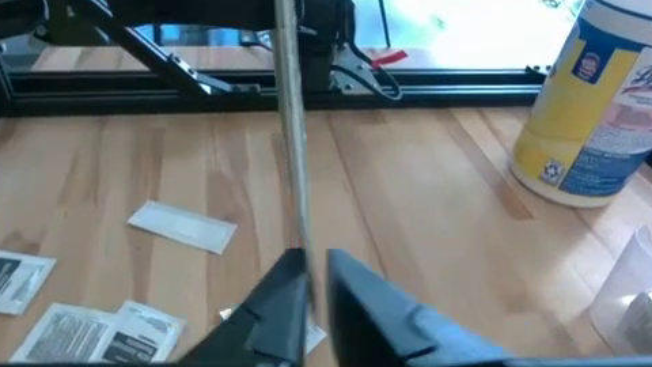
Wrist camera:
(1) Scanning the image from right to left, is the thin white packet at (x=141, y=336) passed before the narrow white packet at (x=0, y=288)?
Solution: Yes
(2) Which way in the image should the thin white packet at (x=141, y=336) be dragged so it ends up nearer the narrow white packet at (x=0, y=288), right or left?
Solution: Left
